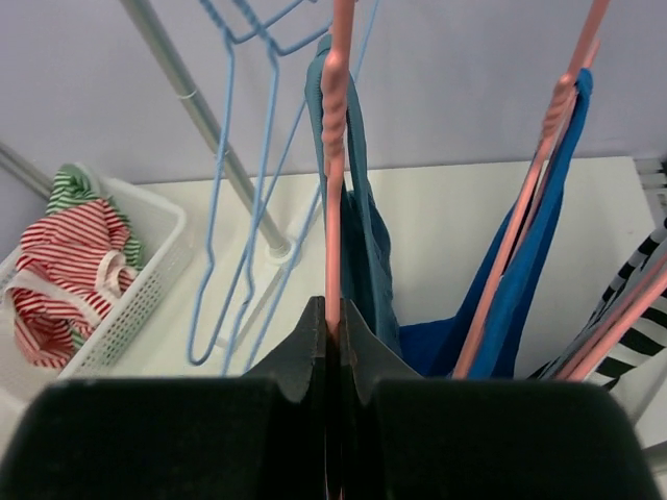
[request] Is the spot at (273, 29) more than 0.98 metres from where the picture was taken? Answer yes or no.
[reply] no
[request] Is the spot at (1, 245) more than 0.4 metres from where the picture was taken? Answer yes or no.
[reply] yes
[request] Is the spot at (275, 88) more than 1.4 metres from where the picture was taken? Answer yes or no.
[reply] no
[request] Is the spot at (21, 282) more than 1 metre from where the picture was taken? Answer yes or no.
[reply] no
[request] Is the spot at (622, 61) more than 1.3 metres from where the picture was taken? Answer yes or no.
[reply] no
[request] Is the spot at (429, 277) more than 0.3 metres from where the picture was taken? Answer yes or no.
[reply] yes
